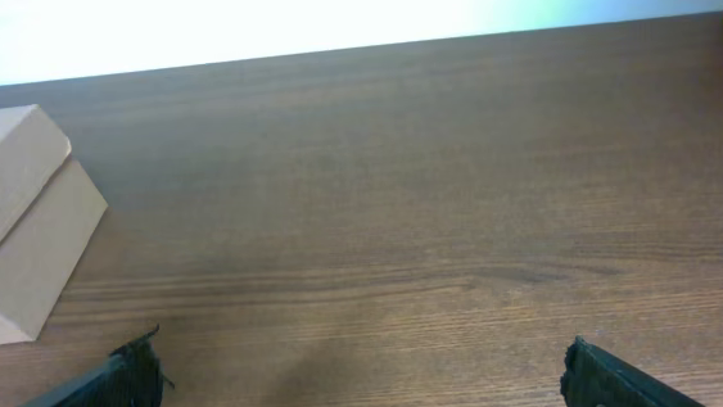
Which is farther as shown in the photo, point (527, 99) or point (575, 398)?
point (527, 99)

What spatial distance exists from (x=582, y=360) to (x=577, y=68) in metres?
0.493

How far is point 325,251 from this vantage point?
0.309 metres

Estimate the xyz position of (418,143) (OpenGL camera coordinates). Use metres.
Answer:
(0.054, 0.058, -0.401)

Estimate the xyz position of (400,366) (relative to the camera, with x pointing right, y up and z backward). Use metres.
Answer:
(0.022, -0.094, -0.238)

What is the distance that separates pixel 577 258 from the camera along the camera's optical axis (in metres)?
0.285

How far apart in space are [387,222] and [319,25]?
36.6 cm

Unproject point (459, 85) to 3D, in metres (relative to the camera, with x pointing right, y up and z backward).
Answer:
(0.112, 0.136, -0.480)

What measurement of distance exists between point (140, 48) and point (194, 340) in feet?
1.579

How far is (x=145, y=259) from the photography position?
317mm

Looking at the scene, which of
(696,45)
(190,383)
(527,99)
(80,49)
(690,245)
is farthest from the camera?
(80,49)

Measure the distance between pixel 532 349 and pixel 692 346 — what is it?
9.0 cm

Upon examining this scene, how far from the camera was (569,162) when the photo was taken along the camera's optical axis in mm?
363

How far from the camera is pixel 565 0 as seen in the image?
0.567m

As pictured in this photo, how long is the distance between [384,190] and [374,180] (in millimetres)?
17

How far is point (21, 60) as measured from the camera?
1.908 ft

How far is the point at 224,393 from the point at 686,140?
0.431 meters

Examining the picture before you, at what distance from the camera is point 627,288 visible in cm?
26.4

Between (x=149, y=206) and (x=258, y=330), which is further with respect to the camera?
(x=149, y=206)

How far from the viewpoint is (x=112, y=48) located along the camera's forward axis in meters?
0.577

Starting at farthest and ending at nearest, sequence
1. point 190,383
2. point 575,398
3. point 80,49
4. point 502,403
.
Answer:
point 80,49
point 190,383
point 502,403
point 575,398

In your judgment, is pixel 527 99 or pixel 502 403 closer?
pixel 502 403

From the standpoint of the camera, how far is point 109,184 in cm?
39.3
